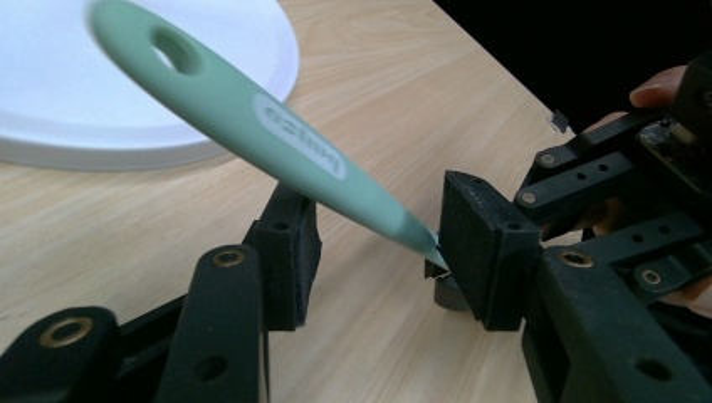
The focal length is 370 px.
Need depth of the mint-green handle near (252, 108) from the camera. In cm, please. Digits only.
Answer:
6.7
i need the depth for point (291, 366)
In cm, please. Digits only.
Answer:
13.0
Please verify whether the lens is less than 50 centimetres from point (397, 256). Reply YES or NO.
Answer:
YES
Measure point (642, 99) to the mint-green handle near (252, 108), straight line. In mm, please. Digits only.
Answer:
166
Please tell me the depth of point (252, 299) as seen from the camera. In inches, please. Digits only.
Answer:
2.5
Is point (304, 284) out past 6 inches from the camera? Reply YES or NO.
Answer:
NO
